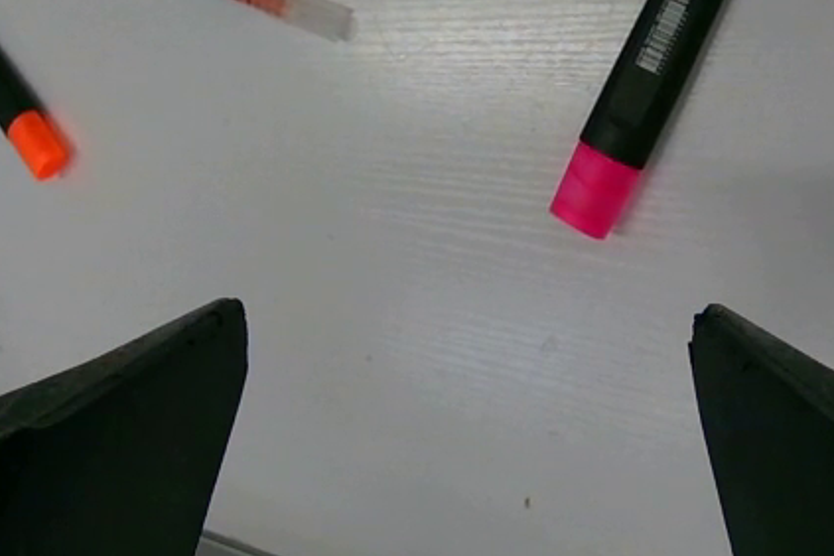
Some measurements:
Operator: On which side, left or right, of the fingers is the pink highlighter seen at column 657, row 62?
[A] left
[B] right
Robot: B
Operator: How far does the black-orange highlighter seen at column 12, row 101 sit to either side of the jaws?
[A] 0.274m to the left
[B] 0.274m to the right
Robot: A
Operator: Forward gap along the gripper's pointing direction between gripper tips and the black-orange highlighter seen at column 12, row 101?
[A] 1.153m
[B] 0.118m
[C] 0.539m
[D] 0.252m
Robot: D
